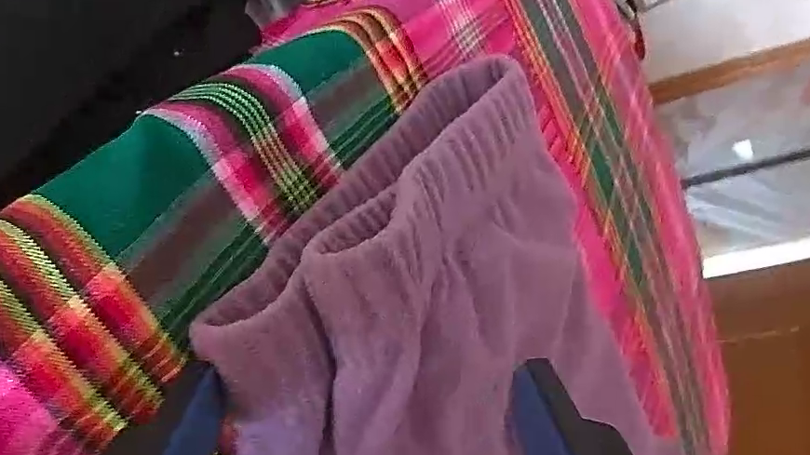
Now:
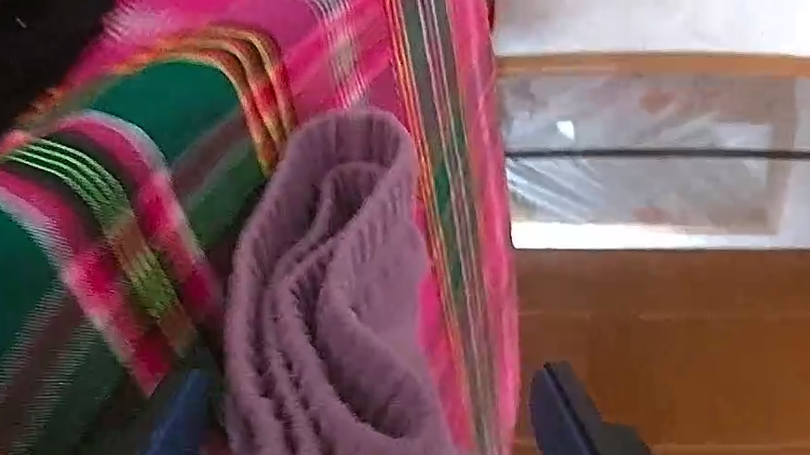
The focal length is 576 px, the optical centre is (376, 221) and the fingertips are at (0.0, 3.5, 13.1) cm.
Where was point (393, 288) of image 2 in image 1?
[531, 205]
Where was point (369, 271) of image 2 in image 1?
[495, 178]
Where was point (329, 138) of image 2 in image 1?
[456, 88]
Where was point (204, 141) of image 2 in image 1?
[337, 82]
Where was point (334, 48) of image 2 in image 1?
[455, 27]
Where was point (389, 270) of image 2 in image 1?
[520, 183]
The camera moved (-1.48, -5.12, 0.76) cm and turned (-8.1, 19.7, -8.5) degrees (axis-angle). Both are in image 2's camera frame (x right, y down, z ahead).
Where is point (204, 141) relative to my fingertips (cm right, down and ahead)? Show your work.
Same point in image 1: (337, 82)
Lens distortion: small
Corrected for the turn = (337, 82) rotated by (8.1, -19.7, 8.5) degrees = (149, -45)
Parallax in y = -45 - 141 = -186 px
Pixels from centre = -45 - 221 = -266 px
Depth = (focal length · move down - pixels from centre · move ahead) / parallax = (576 · (-5.12) - (-266) · 0.76) / (-186) = (-2949.12 - (-202.16)) / (-186) = -2746.96 / (-186) = 14.8 cm
Right of the camera ≈ -4.6 cm
Down from the camera ≈ -2.1 cm
From the fingertips = (right, down, depth) - fingertips = (-4.6, -2.1, 14.8) - (0.0, 3.5, 13.1) = (-4.6, -5.6, 1.7) cm
Would the fingertips close on that exact spot? no
